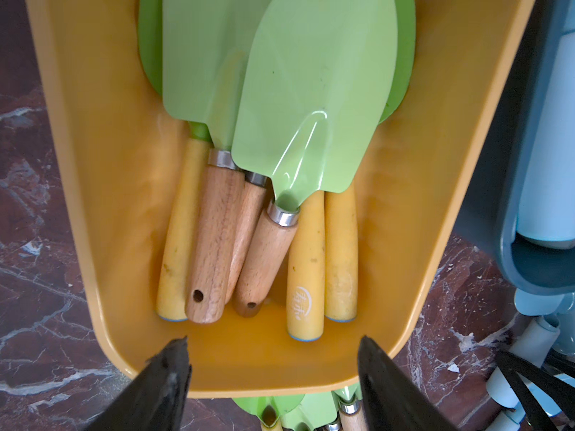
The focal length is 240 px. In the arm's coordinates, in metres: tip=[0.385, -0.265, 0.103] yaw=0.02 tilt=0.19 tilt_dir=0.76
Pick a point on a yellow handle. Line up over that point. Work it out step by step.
Yellow handle: at (305, 265)
Going straight down, the gripper lands at: (258, 269)
Offset right in the picture ≈ 0.027 m
Offset up in the picture ≈ 0.003 m
Picture right, in the arm's axes = (cos(yaw), sin(yaw)) = (cos(0.02), sin(0.02)) = (1.000, 0.020)
Picture up, in the arm's axes = (-sin(yaw), cos(yaw)) = (-0.020, 1.000)
Move = offset right × picture right + offset up × picture up = 0.027 × (1.000, 0.020) + 0.003 × (-0.020, 1.000) = (0.027, 0.004) m
Target = tip + move = (0.385, -0.265) + (0.027, 0.004) = (0.412, -0.261) m
Distance to move = √(0.027² + 0.004²) = 0.027 m
Lined up to begin with (within 0.02 m)? 0.027 ≥ 0.02, so no
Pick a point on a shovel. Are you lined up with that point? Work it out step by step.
Shovel: at (324, 48)
Going straight down, the gripper lands at: (258, 269)
Offset right in the picture ≈ 0.030 m
Offset up in the picture ≈ 0.108 m
Picture right, in the arm's axes = (cos(yaw), sin(yaw)) = (cos(0.02), sin(0.02)) = (1.000, 0.020)
Picture up, in the arm's axes = (-sin(yaw), cos(yaw)) = (-0.020, 1.000)
Move = offset right × picture right + offset up × picture up = 0.030 × (1.000, 0.020) + 0.108 × (-0.020, 1.000) = (0.028, 0.109) m
Target = tip + move = (0.385, -0.265) + (0.028, 0.109) = (0.413, -0.156) m
Distance to move = √(0.028² + 0.109²) = 0.113 m
Lined up (within 0.02 m)? 0.113 ≥ 0.02, so no
